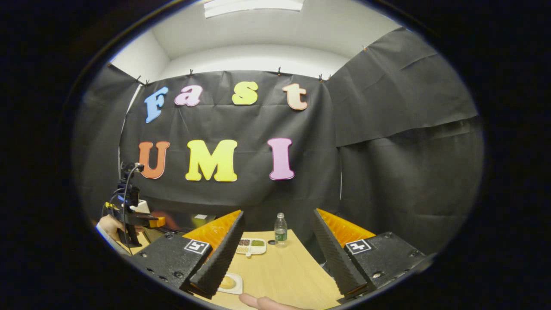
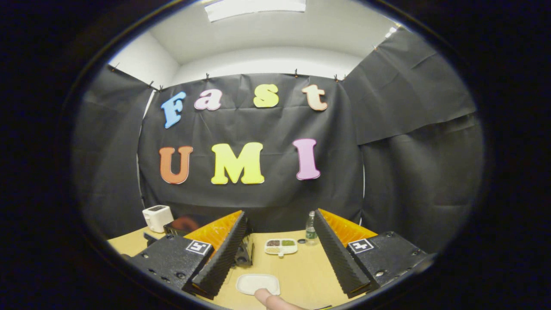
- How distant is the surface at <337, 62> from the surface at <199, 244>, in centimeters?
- approximately 199.1 centimeters
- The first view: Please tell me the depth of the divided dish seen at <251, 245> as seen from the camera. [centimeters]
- approximately 57.8 centimeters
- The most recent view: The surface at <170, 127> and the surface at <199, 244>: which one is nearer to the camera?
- the surface at <199, 244>
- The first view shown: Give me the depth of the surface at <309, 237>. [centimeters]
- approximately 90.8 centimeters
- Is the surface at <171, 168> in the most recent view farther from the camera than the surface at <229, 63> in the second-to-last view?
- no
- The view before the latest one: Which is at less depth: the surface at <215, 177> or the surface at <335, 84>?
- the surface at <215, 177>
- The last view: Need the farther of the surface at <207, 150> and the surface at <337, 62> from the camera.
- the surface at <337, 62>
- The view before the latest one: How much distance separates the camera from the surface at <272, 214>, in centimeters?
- approximately 88.4 centimeters
